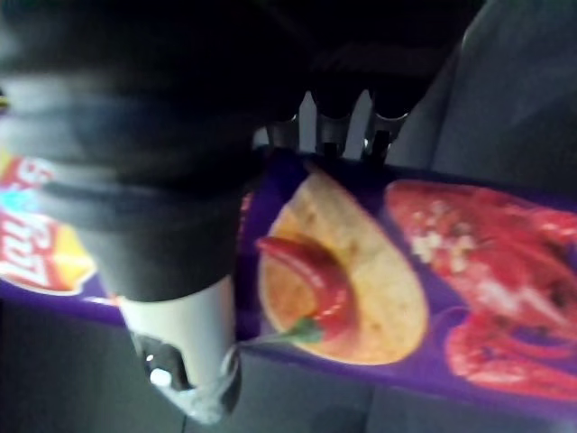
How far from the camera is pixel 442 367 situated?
81 mm

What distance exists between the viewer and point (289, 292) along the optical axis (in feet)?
0.267

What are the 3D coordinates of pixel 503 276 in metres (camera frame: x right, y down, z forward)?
(0.063, 0.014, 0.078)

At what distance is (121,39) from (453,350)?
105 millimetres

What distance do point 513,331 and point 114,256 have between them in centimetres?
10.7

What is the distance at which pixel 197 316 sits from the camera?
0.068m

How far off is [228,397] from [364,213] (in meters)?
0.070

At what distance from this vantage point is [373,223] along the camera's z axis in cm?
8.3

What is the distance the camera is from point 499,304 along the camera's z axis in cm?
7.8

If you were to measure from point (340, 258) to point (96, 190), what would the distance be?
0.063 m

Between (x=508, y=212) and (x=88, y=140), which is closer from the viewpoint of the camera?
(x=88, y=140)

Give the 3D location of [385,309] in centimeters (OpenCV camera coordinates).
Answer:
(3.1, 2.5, 8.2)

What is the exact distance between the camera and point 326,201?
8.5 centimetres

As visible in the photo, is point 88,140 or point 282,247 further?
point 282,247

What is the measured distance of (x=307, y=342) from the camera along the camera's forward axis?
0.083 meters

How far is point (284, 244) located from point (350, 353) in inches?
1.52

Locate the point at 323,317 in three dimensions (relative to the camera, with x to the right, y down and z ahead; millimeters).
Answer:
(13, 27, 82)

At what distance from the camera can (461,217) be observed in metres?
0.081

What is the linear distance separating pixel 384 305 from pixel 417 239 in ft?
0.073

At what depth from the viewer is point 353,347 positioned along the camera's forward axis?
83mm

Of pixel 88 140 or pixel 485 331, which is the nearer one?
pixel 88 140
